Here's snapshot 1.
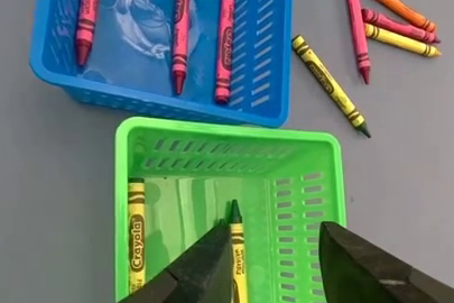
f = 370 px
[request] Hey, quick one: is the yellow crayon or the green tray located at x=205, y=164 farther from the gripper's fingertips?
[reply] The yellow crayon.
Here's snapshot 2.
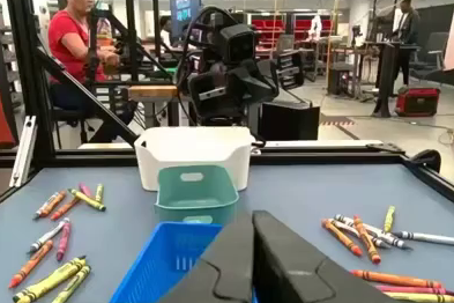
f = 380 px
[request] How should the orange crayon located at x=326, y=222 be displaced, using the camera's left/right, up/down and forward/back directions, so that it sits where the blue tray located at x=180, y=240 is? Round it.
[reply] 7 inches to the left, 0 inches down, 4 inches back.
